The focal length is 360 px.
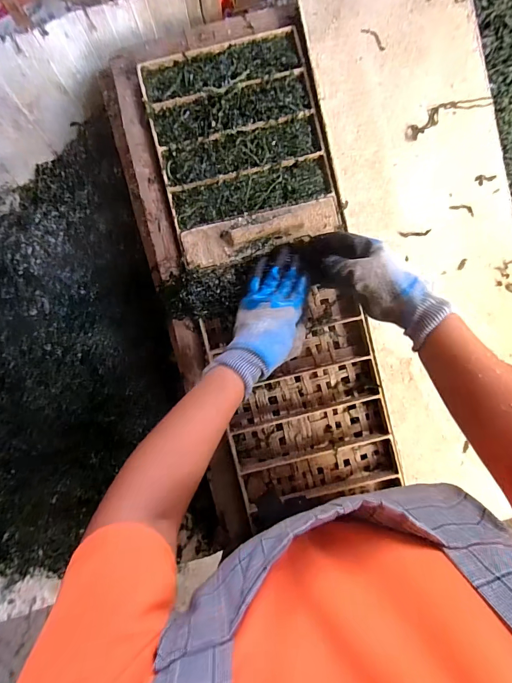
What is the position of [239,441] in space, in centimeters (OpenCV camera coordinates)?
(-2.5, 15.2, 54.6)

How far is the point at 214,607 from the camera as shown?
23.2cm

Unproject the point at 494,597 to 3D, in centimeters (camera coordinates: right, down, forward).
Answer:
(12.4, 13.3, 19.2)

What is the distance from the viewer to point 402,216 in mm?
506

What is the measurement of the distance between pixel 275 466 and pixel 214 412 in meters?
0.200

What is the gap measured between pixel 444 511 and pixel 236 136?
50.4cm

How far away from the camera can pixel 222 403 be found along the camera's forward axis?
39.1 cm

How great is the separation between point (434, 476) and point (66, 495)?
554 millimetres

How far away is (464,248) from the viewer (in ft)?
1.680

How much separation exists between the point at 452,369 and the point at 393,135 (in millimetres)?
344

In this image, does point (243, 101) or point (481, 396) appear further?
point (243, 101)

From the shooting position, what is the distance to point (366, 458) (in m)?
0.556

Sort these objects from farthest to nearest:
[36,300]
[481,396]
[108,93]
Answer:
[36,300] > [108,93] > [481,396]

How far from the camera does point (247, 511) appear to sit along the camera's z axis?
0.526 meters

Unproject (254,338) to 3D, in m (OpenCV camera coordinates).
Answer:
(-0.002, -0.004, 0.439)

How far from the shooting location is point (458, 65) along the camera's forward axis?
1.613 ft

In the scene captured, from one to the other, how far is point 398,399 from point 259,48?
0.539m

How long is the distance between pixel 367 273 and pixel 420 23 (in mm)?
387

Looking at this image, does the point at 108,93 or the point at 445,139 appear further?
the point at 108,93

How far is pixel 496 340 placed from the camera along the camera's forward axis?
529 mm

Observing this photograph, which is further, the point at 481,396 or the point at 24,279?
the point at 24,279

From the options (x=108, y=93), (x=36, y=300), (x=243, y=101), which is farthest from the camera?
(x=36, y=300)

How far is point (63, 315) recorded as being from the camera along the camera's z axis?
23.99 inches
